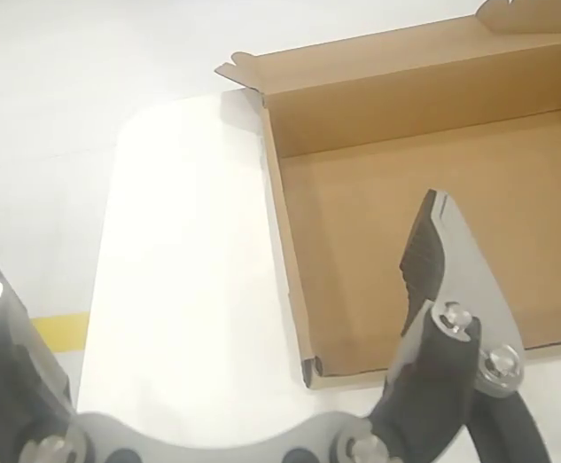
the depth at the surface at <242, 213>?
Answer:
38.7cm
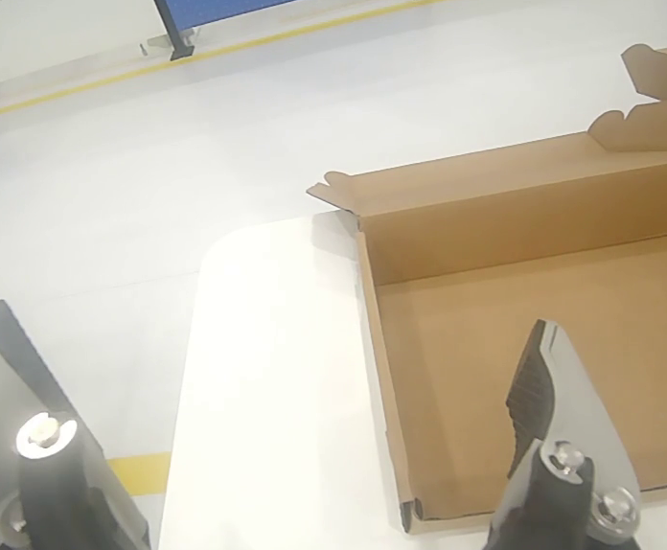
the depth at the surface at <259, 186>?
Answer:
180.8cm
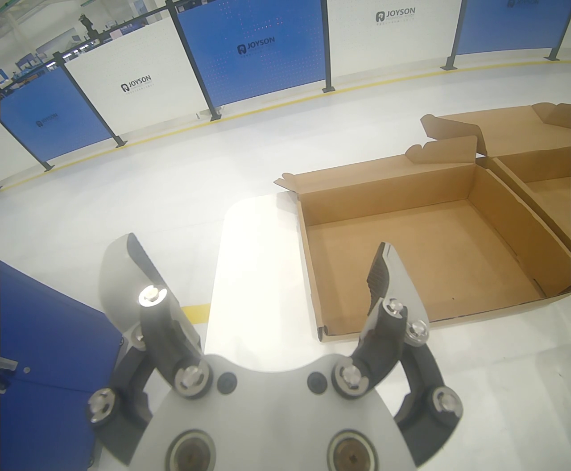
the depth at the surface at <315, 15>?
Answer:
202.8cm
